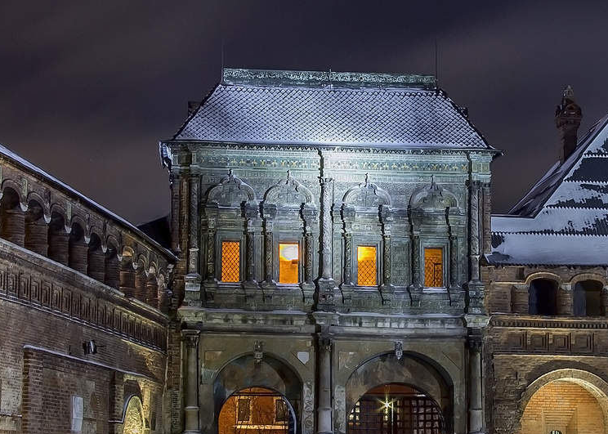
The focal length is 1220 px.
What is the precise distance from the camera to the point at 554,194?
38.5 meters

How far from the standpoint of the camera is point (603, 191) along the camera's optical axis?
127ft

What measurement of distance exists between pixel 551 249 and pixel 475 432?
6318 mm

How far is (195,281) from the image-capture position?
3454 cm

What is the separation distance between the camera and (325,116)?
121 ft

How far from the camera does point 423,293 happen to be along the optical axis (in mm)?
35343

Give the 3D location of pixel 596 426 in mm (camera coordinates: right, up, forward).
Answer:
(8980, -6408, 36716)

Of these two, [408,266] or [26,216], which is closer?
[26,216]

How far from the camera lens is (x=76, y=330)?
87.3ft

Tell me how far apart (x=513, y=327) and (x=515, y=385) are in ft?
5.62

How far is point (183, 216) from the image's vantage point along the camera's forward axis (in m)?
35.0

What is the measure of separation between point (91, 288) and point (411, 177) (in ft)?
39.1

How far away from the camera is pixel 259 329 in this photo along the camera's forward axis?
34615mm

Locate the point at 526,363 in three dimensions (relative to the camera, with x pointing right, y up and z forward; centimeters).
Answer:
(659, -432, 3561)

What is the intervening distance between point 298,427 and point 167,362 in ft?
13.7

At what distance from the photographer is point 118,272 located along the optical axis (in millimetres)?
30233

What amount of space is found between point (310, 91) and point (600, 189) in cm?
989

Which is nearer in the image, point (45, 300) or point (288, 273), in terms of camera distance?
point (45, 300)

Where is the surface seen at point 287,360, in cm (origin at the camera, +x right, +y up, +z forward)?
(-48, -410, 3457)

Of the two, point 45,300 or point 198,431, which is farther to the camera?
point 198,431

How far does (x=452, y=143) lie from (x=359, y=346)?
6.66 metres
